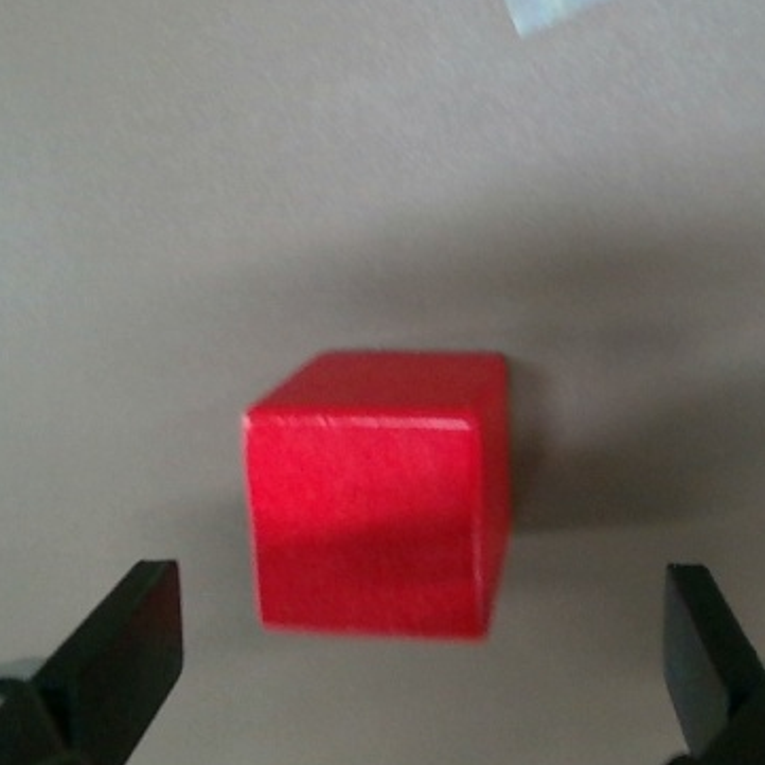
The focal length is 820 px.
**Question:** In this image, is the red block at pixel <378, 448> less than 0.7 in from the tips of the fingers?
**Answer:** no

